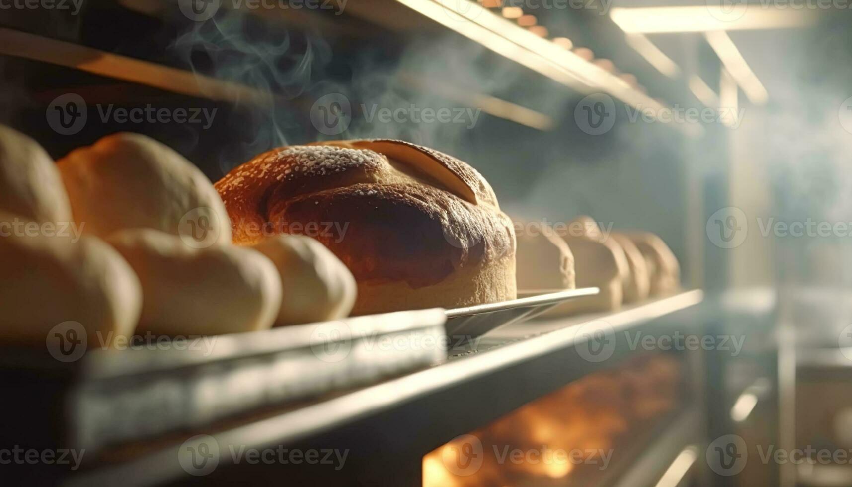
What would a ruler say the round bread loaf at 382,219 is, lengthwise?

22.4 centimeters

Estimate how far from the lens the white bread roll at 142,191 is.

73.6 centimeters

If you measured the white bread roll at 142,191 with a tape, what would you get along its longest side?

10.6 centimeters

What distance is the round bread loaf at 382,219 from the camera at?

91.7 centimeters

